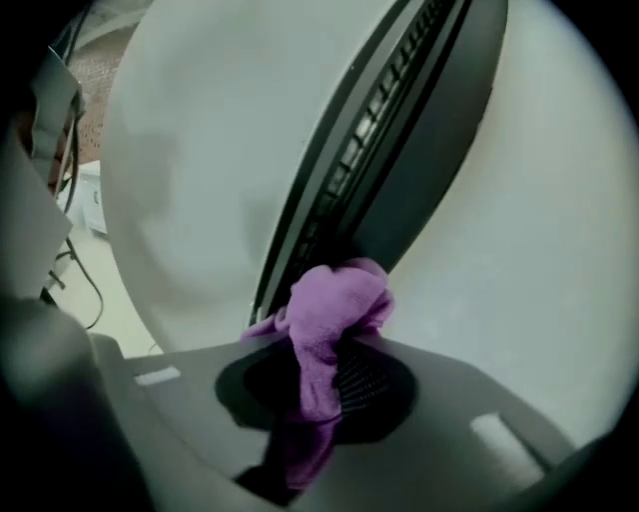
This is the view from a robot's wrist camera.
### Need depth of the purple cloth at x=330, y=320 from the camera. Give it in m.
0.086 m

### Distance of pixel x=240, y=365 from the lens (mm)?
50 mm

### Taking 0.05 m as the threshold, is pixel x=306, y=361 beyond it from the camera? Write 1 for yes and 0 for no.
1

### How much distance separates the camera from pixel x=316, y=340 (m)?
0.084 m

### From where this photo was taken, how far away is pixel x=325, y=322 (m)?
0.086 m

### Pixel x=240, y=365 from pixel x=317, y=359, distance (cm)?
5.2 cm

